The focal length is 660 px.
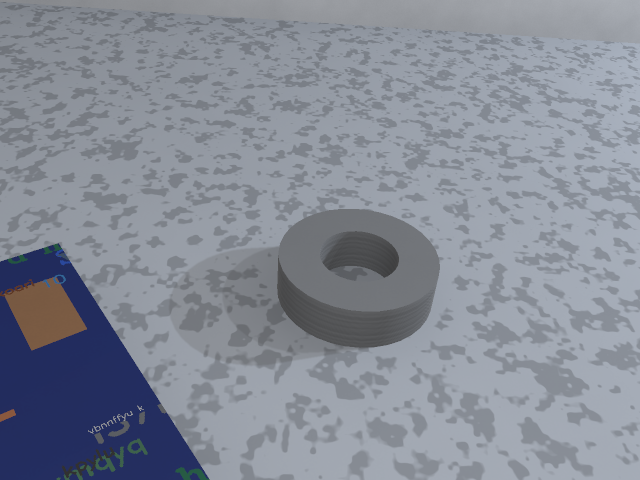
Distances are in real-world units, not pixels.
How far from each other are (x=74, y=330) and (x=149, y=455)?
0.194ft

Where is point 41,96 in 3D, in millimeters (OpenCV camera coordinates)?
(-166, -86, 396)

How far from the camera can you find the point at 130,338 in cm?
24.8

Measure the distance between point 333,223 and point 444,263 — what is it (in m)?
0.055

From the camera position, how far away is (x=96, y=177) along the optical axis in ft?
1.086

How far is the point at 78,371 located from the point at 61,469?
36mm

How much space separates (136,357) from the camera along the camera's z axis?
0.789 ft

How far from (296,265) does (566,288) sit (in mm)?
121

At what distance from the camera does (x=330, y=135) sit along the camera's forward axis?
0.382 meters

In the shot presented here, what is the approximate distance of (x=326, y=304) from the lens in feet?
0.794

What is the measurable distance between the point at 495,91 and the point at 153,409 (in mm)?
332

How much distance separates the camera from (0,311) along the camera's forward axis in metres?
0.231

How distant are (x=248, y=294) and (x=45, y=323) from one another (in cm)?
7.8

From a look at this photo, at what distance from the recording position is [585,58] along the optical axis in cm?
50.4

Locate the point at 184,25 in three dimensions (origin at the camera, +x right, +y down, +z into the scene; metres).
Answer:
(-0.103, -0.163, 0.502)

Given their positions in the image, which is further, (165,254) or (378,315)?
(165,254)

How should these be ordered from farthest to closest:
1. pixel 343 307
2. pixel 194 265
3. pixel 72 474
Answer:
pixel 194 265 → pixel 343 307 → pixel 72 474

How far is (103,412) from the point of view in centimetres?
20.1

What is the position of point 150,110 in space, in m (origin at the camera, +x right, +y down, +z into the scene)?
(-0.100, -0.076, 0.391)

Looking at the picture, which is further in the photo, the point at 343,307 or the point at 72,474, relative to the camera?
the point at 343,307

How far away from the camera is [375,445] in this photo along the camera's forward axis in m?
0.218

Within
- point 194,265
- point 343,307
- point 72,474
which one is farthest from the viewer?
point 194,265
